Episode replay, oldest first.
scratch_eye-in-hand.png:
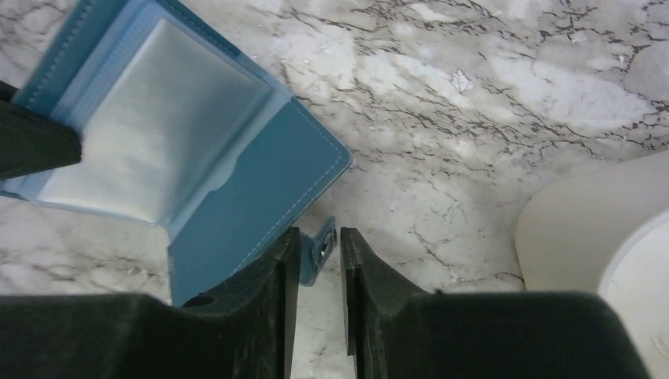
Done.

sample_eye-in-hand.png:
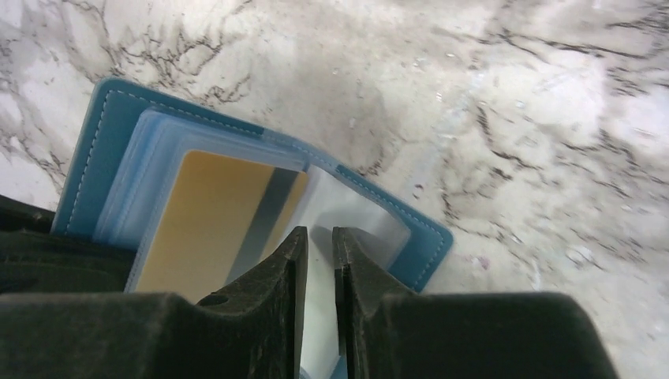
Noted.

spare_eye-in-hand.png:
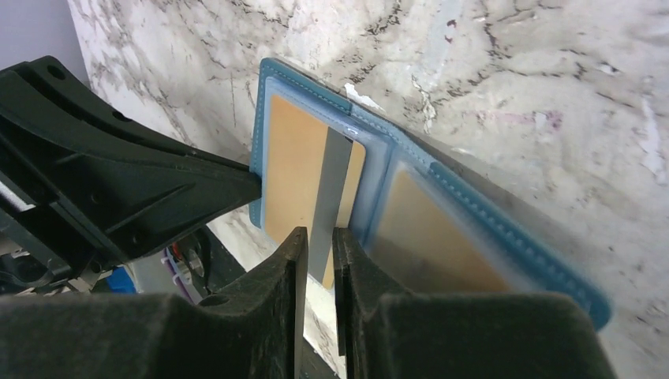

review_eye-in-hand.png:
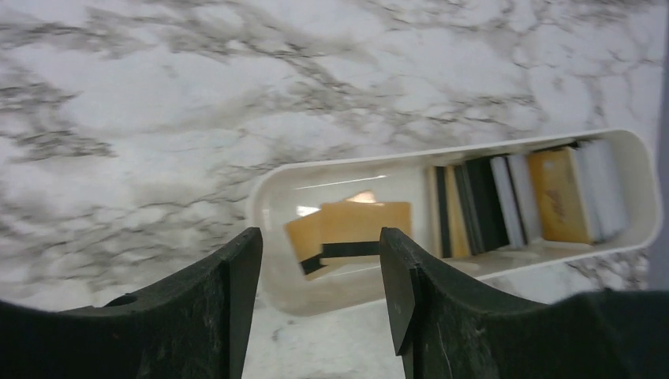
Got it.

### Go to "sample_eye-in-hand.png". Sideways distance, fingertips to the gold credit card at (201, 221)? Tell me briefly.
Estimate: 4.2 cm left.

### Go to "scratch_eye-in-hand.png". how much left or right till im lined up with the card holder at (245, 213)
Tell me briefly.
It comes to 3.2 cm left.

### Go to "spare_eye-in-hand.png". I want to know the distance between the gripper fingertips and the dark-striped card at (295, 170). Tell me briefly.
3.2 cm.

